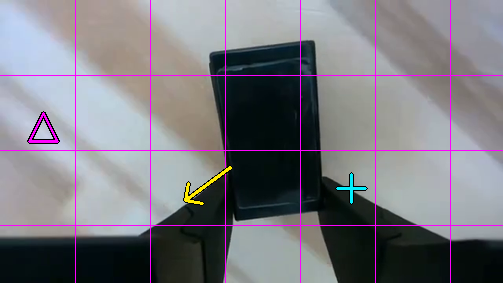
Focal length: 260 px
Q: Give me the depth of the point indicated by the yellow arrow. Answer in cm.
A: 13.5 cm.
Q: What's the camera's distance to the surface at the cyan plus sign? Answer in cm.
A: 12.2 cm.
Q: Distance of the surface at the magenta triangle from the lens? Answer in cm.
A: 13.4 cm.
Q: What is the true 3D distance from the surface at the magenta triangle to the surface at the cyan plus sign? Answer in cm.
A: 16.2 cm.
